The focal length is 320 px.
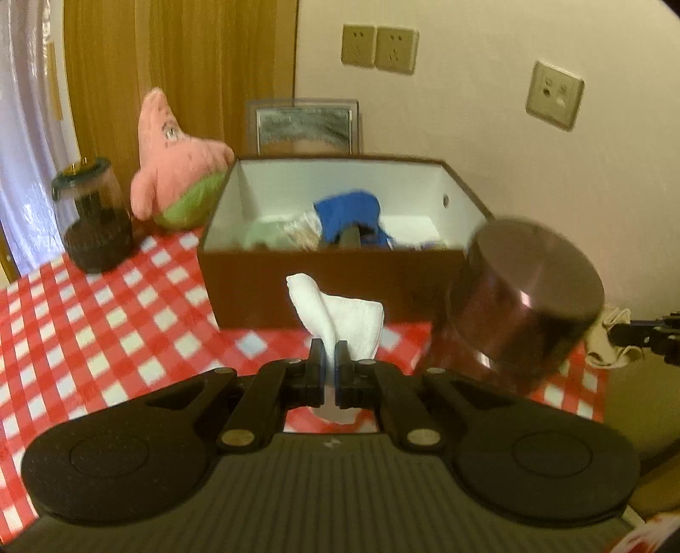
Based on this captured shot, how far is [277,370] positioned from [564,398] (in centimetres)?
37.7

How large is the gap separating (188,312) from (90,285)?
0.19 metres

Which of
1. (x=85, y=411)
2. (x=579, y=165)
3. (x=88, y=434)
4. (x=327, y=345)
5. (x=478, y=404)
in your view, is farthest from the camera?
(x=579, y=165)

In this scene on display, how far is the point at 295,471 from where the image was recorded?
1.97 inches

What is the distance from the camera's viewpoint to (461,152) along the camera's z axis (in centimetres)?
50.6

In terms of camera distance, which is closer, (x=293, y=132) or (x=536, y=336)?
(x=536, y=336)

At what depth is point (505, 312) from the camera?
0.530ft

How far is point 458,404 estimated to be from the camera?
2.79 inches

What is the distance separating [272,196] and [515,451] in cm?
50.5

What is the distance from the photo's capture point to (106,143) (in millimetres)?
413

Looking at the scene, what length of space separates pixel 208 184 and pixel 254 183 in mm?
75

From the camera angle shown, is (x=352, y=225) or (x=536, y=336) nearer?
(x=536, y=336)

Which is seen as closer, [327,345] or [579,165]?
[327,345]

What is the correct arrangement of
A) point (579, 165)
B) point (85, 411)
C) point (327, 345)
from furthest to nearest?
1. point (579, 165)
2. point (85, 411)
3. point (327, 345)

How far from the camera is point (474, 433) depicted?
0.189ft

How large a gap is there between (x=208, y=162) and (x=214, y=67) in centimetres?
23.1

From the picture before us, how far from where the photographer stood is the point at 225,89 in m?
0.54

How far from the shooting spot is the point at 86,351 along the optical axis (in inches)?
11.77

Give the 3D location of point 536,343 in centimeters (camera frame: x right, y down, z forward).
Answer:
(12.0, 4.3, 15.6)

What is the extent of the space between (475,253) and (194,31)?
1.951 feet

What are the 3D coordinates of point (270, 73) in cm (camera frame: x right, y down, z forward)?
(-13.9, -43.7, 60.4)

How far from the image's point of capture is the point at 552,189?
0.42 m

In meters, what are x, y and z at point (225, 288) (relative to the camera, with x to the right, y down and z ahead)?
(-0.107, 0.018, 0.305)
